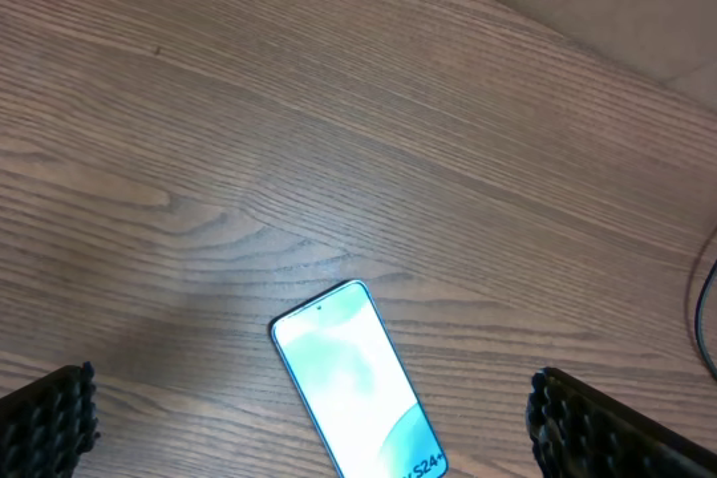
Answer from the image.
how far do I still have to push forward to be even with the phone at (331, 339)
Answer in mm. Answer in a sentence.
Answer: Counting only the direction the gripper points, the phone at (331, 339) is ahead of the jaw tips by 166 mm.
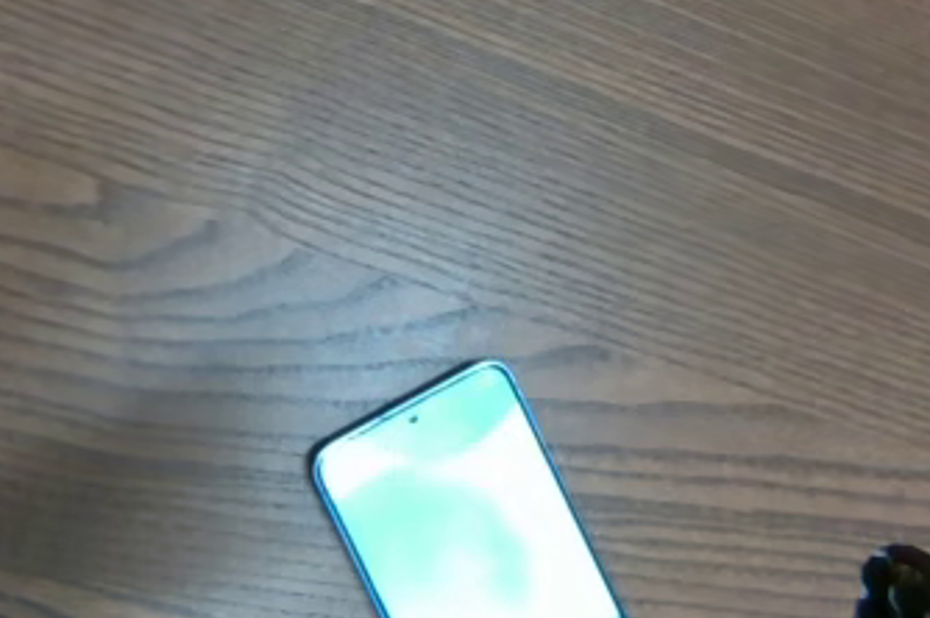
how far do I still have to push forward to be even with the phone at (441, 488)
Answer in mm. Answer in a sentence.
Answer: Counting only the direction the gripper points, the phone at (441, 488) is ahead of the jaw tips by 166 mm.
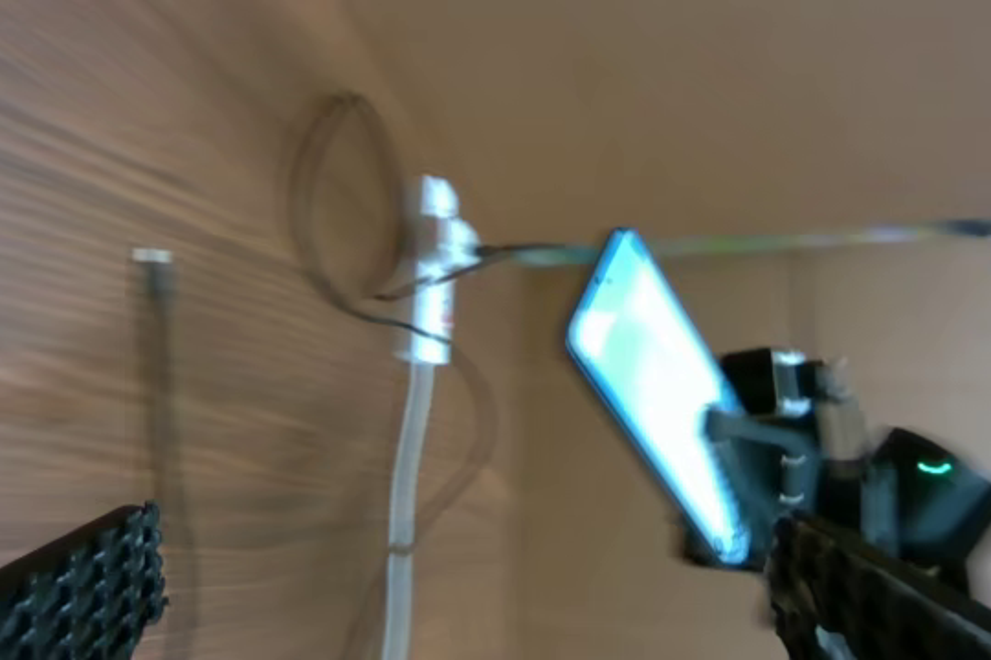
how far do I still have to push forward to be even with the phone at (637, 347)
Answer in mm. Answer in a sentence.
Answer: Counting only the direction the gripper points, the phone at (637, 347) is ahead of the jaw tips by 144 mm.
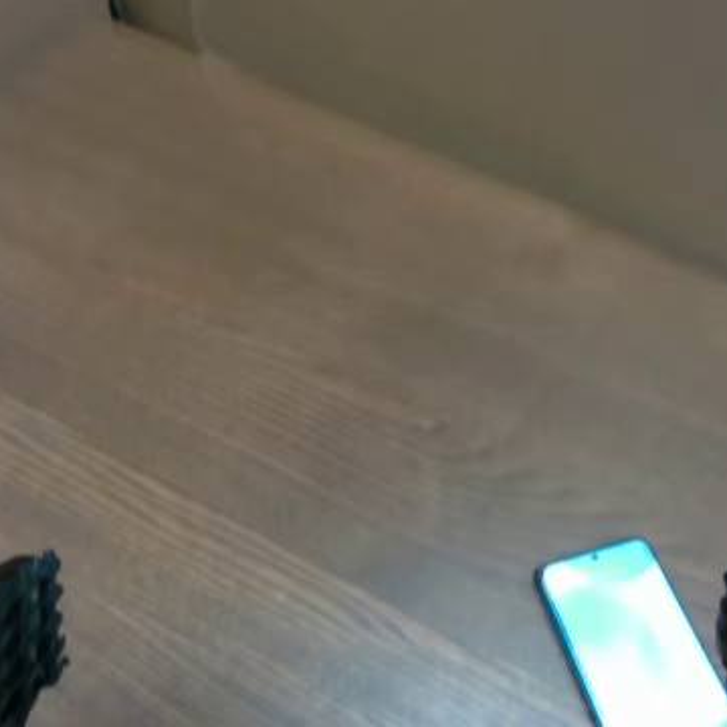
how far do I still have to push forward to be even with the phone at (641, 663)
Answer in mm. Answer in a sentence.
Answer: Counting only the direction the gripper points, the phone at (641, 663) is ahead of the jaw tips by 174 mm.
